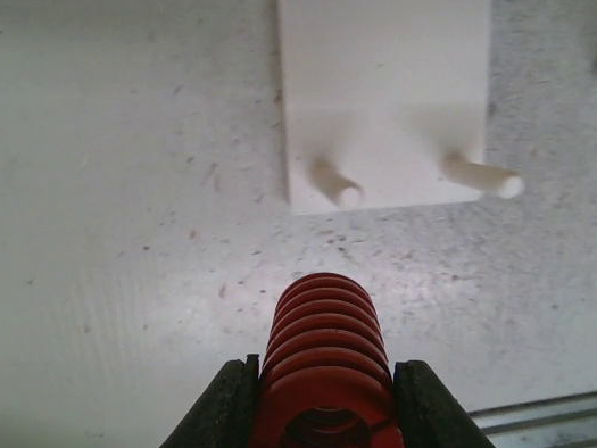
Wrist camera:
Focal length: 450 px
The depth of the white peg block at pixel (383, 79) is 9.6 inches.
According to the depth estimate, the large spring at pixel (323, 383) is 3.1 inches from the camera.
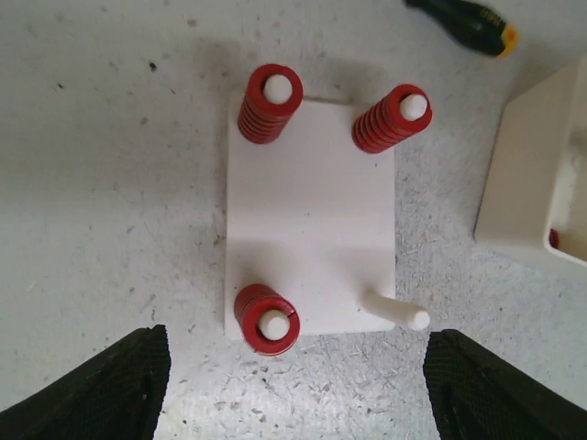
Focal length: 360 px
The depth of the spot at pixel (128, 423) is 3.0 inches.
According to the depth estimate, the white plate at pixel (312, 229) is 9.5 inches from the camera.
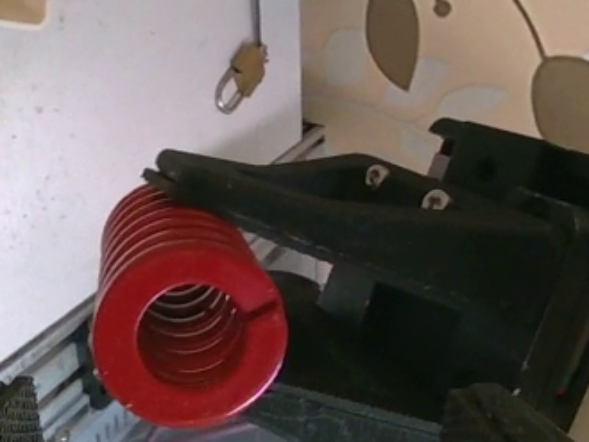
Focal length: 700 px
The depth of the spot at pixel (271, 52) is 25.7 inches.
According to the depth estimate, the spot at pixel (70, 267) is 18.0 inches from the camera.
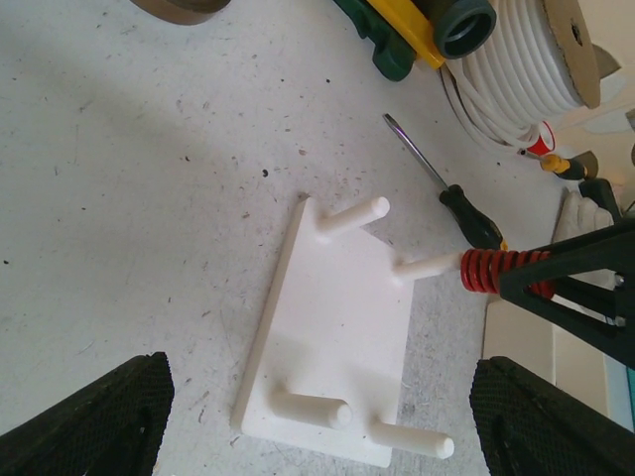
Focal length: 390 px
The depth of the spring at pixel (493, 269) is 9.0 inches.
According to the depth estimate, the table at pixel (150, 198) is 8.8 inches from the camera.
